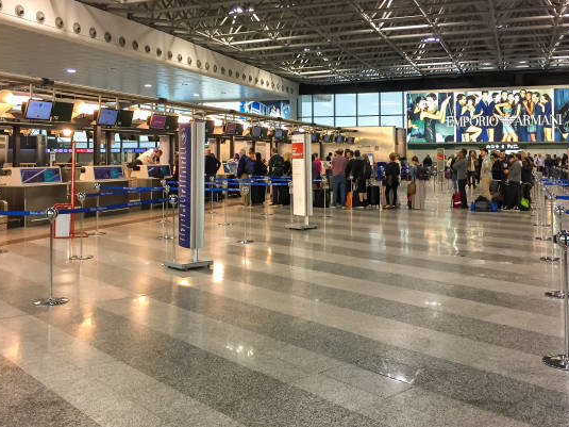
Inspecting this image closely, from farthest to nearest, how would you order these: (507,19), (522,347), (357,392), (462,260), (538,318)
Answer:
(507,19) > (462,260) > (538,318) > (522,347) > (357,392)

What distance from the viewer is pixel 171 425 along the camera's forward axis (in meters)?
3.24

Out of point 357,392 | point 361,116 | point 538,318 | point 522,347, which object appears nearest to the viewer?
point 357,392

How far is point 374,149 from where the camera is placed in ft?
122

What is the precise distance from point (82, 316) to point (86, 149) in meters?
30.3

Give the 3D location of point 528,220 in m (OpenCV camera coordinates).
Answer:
(6.25, 0.19, 14.20)

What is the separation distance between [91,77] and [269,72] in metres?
12.6

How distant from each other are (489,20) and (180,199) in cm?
1900

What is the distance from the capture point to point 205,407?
3.48m

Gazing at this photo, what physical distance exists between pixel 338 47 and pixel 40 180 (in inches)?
720

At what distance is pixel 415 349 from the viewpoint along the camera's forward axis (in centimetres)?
458

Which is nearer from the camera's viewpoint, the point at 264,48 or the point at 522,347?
the point at 522,347

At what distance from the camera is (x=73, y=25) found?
16764 mm

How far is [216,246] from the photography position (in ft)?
33.1

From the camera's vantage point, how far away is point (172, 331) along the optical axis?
16.6ft

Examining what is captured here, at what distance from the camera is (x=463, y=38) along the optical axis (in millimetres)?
26219

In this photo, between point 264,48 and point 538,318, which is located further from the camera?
point 264,48

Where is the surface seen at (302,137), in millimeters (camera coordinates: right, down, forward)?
(391, -1636, 11928)

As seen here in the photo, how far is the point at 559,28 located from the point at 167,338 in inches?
1000

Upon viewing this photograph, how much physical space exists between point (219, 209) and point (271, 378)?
14.1 meters

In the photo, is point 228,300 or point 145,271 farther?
point 145,271

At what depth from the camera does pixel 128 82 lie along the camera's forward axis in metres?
25.3

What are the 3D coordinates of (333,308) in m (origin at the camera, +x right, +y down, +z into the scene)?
(0.52, 1.01, 5.88)
